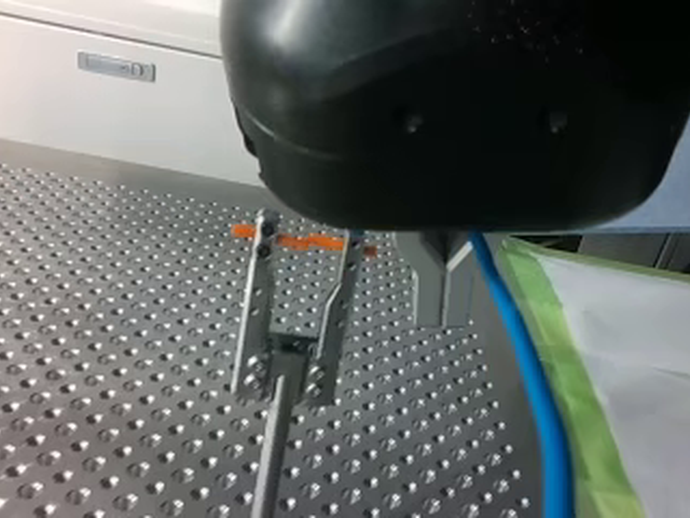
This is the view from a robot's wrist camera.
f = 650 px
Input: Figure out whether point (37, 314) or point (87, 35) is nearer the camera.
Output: point (37, 314)
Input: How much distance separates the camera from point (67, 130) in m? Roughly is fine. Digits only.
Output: 1.12
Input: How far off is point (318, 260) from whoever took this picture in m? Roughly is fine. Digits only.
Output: 0.54
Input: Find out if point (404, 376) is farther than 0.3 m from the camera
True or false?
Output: True.
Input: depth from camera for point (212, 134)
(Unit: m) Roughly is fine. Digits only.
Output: 1.12
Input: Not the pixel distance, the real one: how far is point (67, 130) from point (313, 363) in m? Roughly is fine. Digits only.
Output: 1.04
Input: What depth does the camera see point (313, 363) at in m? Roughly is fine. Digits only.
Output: 0.21
